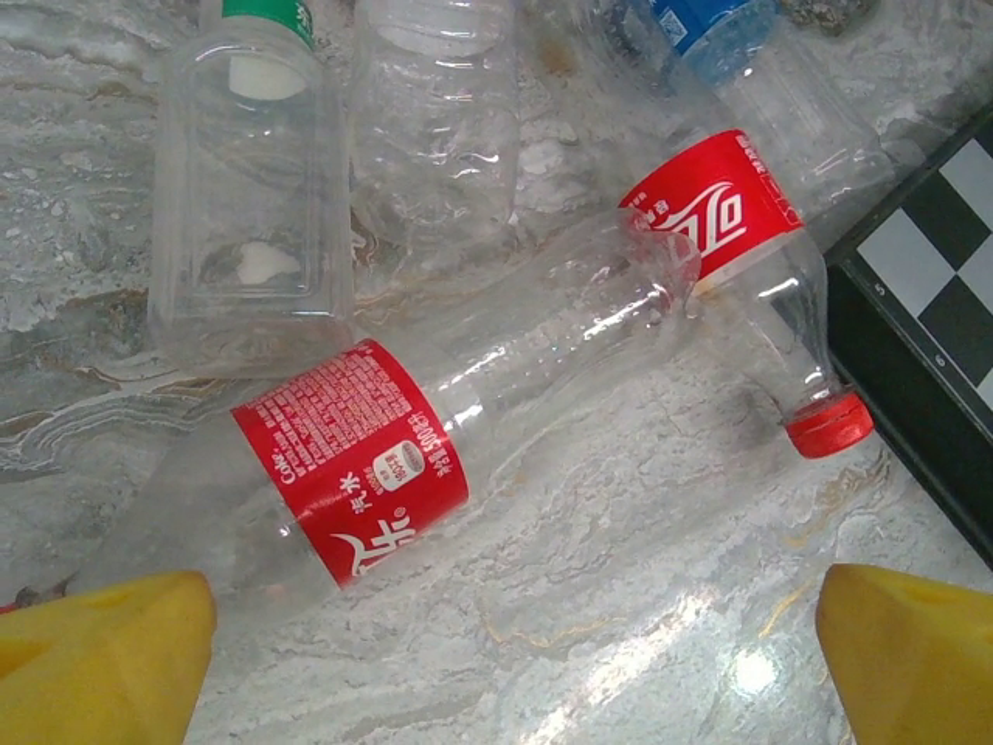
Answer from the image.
Does a push to the right in the image carry the green-capped bottle @ (249, 171) away from or toward the red-capped bottle @ (730, 218)?
=> Toward.
Which side of centre, right or left, is the only one the green-capped bottle @ (249, 171) is present in?
=> Left.
To keep clear of the red-capped bottle @ (730, 218), which way should the gripper head, left or right, from the camera's view?
=> Left.
Suppose the image is a map with north at the bottom. Is the red-capped bottle @ (730, 218) north of the red-labelled bottle @ (349, 466)?
=> No.
